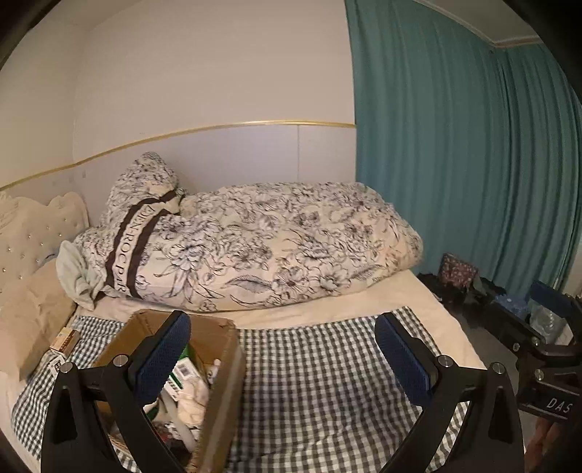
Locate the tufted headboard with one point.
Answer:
(33, 233)

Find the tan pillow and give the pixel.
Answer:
(29,328)

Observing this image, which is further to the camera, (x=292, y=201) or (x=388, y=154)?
(x=388, y=154)

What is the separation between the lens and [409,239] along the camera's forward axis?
2.436 feet

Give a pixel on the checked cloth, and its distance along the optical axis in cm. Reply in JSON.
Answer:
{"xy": [327, 382], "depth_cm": 39.6}

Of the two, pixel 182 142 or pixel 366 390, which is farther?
pixel 182 142

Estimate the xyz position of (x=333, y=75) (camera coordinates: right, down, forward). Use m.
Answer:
(0.290, -0.991, 0.971)

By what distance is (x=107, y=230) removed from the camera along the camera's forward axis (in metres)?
0.65

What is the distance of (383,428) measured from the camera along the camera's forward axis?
0.897 ft

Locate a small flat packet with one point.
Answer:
(64, 338)

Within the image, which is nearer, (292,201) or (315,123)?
(292,201)

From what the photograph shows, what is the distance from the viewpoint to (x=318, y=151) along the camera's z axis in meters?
1.17

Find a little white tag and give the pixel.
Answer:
(56, 364)

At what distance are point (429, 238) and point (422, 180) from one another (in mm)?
471

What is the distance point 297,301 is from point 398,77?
1.47 m

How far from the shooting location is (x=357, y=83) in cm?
99.2

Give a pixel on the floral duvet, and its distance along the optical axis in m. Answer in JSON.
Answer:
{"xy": [273, 247], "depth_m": 0.660}

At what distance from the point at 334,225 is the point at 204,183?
2.833ft

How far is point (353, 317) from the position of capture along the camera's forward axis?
0.57 m

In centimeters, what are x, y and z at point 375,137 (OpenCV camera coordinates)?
(56.8, -68.2, 115.8)

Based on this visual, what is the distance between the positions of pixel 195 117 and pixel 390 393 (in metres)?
1.47

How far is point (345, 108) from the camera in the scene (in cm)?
105.7

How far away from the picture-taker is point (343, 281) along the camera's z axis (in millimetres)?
640
